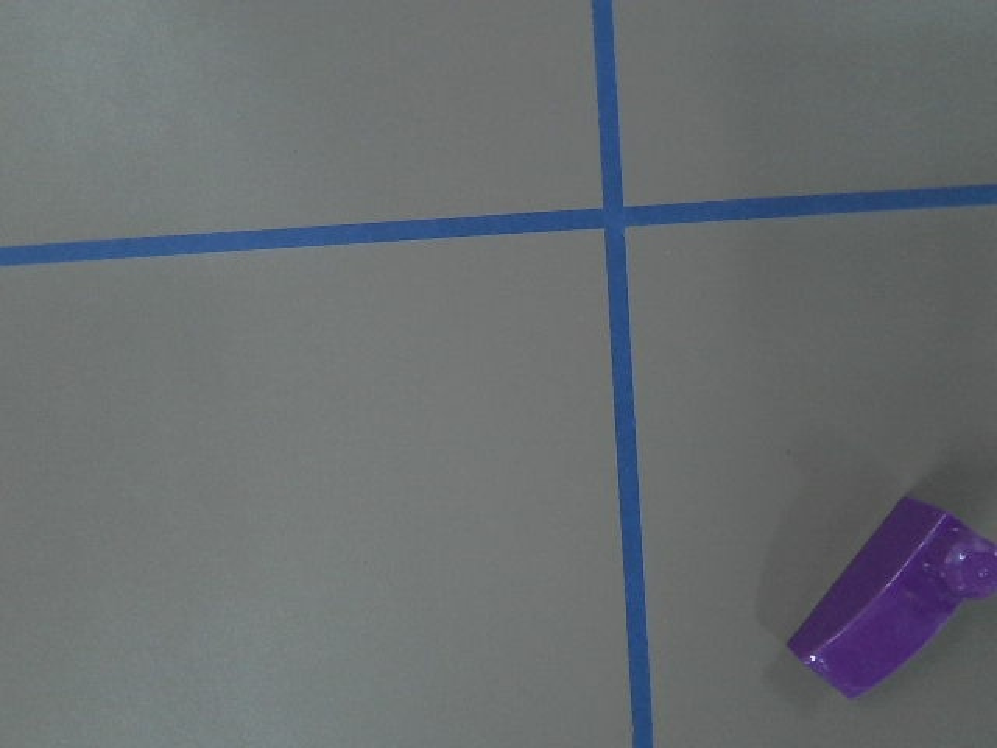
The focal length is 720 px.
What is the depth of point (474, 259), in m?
0.36
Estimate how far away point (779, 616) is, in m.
0.36
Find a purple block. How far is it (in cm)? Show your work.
Location: (898, 600)
Opposite edges: (834, 688), (965, 523)
Size in pixels = sqrt((965 - 834)^2 + (688 - 523)^2) = 211 px
True size: about 9.6 cm
Distance = focal length * true size / size in pixels = 720 * 9.6 / 211 = 32.8 cm
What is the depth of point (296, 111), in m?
0.37
